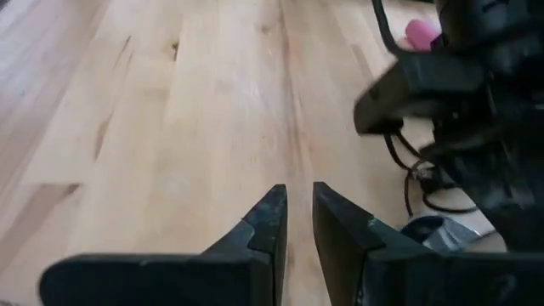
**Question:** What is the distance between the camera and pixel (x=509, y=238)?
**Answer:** Somewhere near 12.8 centimetres.

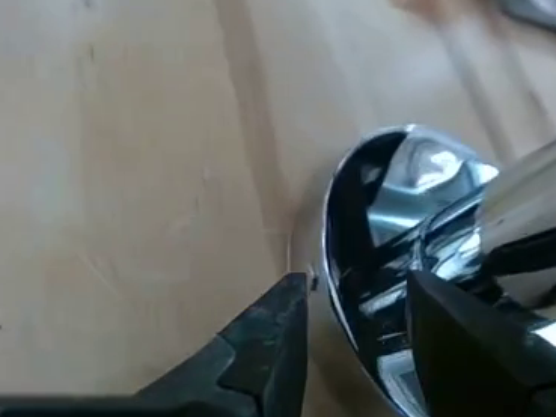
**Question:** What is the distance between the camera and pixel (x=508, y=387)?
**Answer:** Somewhere near 5.9 centimetres.

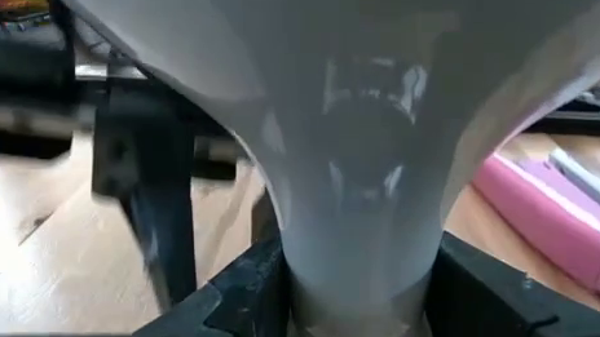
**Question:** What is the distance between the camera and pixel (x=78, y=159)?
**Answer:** Somewhere near 37.3 centimetres.

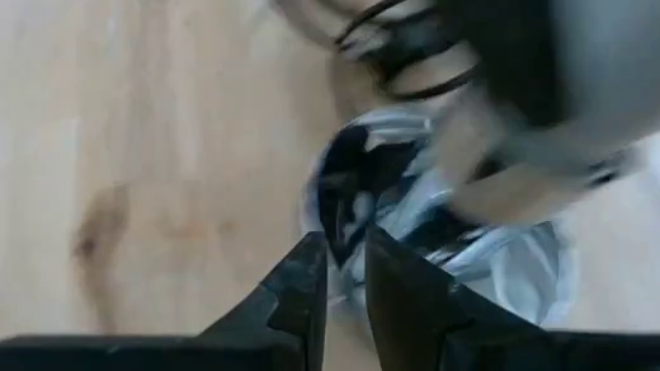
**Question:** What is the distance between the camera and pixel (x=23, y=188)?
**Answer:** Somewhere near 13.7 centimetres.

